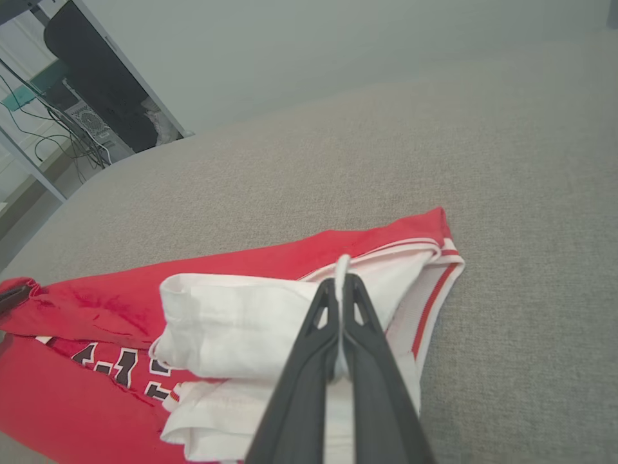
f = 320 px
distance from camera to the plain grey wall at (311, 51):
24.4 in
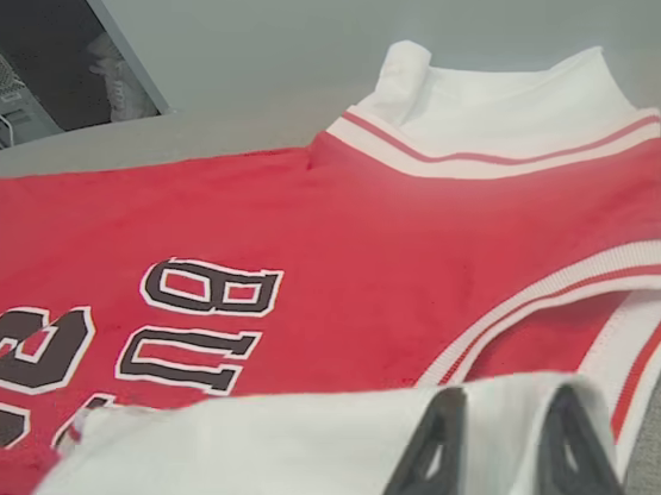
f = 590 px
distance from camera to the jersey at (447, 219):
8.7 in
